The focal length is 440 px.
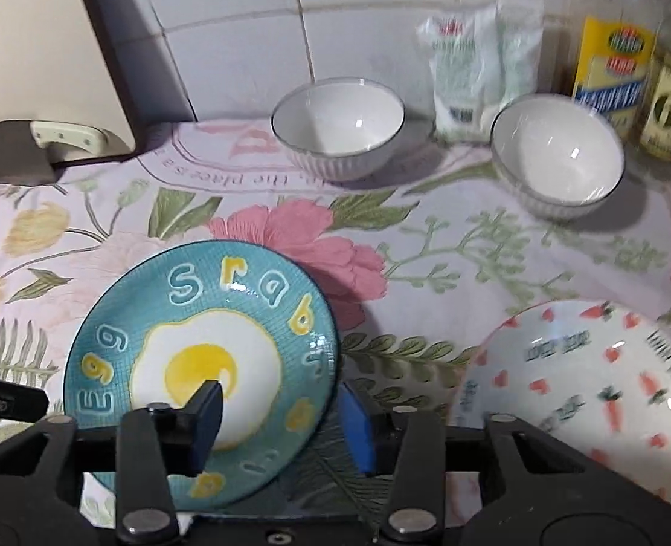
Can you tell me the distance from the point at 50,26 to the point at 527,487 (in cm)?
52.5

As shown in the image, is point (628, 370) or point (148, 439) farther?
point (628, 370)

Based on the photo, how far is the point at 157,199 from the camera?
0.43 m

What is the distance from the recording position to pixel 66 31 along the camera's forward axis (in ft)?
1.17

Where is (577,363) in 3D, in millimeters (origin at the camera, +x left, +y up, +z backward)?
(-172, -60, -280)

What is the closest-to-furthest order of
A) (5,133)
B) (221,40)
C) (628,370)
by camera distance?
(628,370) → (221,40) → (5,133)

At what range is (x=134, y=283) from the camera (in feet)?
1.06

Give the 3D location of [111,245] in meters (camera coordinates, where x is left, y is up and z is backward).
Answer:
(0.217, 0.028, -0.399)

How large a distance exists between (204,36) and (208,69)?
0.135ft

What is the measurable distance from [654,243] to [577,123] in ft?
0.43

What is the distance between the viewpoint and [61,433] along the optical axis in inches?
2.96

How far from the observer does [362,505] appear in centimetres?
25.0

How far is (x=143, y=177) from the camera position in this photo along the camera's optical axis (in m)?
0.45

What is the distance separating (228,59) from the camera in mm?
431

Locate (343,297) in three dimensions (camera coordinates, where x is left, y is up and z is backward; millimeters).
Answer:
(-6, -18, -340)

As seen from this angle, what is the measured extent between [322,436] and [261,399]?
4.7 cm

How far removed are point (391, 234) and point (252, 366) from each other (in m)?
0.16

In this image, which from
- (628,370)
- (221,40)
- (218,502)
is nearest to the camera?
(218,502)

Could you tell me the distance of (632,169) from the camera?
0.39 meters

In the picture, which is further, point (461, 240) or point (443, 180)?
point (443, 180)

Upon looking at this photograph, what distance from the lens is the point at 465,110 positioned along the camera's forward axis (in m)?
0.38

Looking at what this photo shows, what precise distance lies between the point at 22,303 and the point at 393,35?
45.4 cm

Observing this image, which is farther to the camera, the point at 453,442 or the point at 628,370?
the point at 628,370
